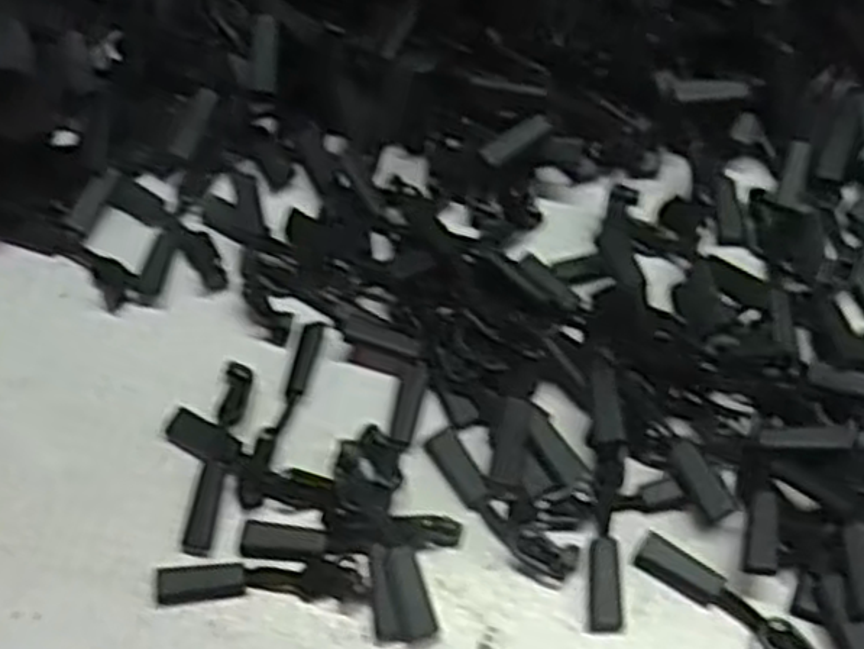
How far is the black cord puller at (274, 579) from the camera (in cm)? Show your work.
Opposite edges: (154, 585), (363, 579)
Physical span ≈ 5.4 cm
Span in the image = sqrt((363 - 154)^2 + (585 - 579)^2) = 209 px
Focal length ≈ 1060 px
Distance from the camera = focal length * physical span / span in the image = 1060 * 5.4 / 209 = 27.4 cm
